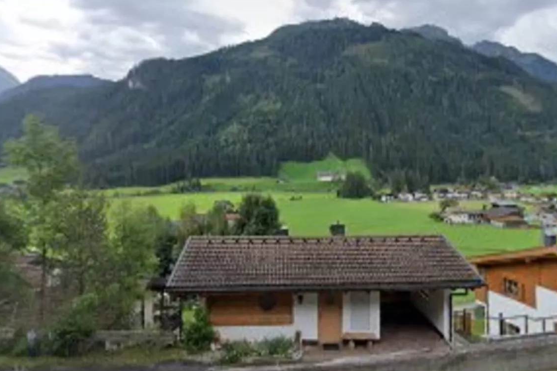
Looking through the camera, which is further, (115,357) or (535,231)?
(535,231)

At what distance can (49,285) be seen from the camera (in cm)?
2342

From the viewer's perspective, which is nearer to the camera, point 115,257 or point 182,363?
point 182,363

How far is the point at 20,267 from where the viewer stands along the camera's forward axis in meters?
23.3

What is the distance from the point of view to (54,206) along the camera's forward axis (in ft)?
74.9

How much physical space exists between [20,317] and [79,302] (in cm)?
291

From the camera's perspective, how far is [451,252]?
71.9 feet

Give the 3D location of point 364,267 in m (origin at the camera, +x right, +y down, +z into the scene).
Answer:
(3.13, 2.97, 20.80)

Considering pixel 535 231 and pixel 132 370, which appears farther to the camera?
pixel 535 231

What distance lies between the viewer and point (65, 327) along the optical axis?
1998 cm

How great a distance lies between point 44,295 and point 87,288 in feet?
6.46

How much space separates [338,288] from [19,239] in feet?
40.7

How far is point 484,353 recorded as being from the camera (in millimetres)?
4019

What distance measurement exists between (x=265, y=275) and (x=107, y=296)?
6.16 meters

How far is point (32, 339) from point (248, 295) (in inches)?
293

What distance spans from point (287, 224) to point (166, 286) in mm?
55194

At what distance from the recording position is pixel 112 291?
21649 millimetres

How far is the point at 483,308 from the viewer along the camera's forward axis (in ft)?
105

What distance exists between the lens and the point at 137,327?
23534 mm

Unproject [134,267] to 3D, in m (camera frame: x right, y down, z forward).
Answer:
(-5.79, 3.32, 23.38)

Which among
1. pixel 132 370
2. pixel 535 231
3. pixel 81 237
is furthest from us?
pixel 535 231

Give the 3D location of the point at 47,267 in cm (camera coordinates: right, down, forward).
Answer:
(-927, 331, 2350)

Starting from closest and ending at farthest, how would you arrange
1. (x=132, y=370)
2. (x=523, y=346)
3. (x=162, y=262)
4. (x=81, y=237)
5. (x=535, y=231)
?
1. (x=523, y=346)
2. (x=132, y=370)
3. (x=81, y=237)
4. (x=162, y=262)
5. (x=535, y=231)
